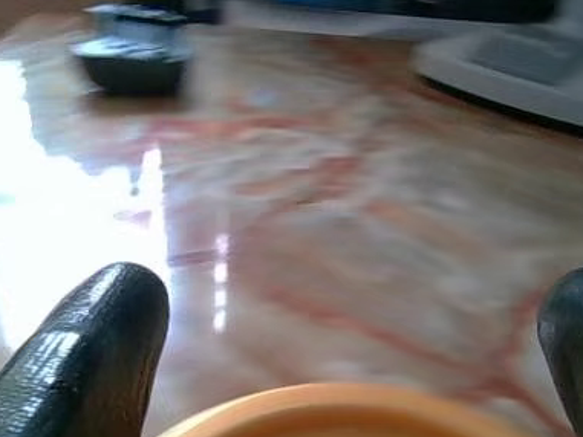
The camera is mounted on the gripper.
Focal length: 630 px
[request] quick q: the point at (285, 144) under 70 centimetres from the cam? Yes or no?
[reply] Yes.
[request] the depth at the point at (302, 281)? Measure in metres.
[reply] 0.306 metres.
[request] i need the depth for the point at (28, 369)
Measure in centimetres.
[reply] 6.9 centimetres.
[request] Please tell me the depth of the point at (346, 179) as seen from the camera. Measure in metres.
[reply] 0.414 metres.
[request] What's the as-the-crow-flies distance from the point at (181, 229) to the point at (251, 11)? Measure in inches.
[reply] 24.3 inches.
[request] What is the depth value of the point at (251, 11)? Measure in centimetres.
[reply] 88.2 centimetres.
